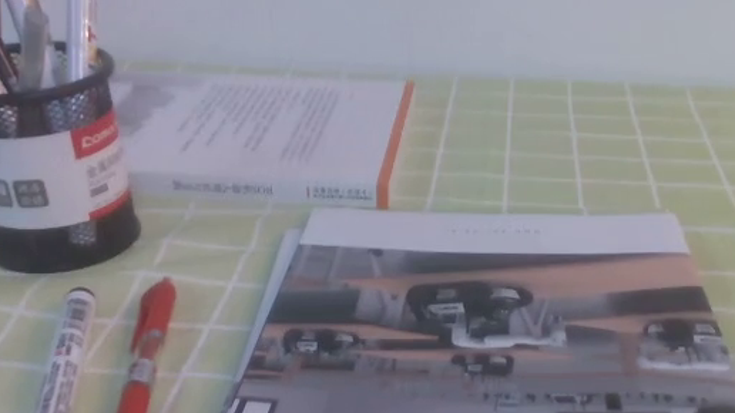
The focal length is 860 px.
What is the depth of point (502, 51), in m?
0.74
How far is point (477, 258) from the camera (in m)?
0.47
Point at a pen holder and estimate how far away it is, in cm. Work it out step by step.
Location: (57, 211)
Opposite edges: (38, 90), (67, 269)
Apparent span = √((67 − 38)² + (269 − 90)²) = 181 px
Real span ≈ 9.7 cm
Depth = focal length × real span / apparent span = 860 × 9.7 / 181 = 46.1 cm
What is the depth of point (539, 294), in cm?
43.4
